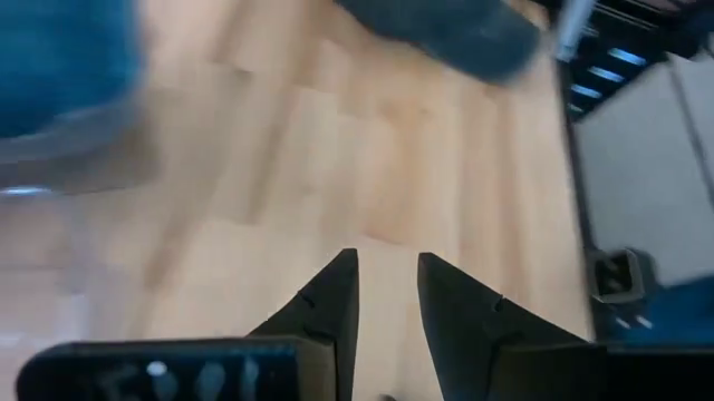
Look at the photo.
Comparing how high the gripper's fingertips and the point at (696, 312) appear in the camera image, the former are higher.
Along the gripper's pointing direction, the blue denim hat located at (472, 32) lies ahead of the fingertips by 35.1 cm.
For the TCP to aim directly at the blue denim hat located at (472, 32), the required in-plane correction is 11.5 cm to the right and 9.9 cm up.
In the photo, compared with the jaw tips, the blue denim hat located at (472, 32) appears higher.
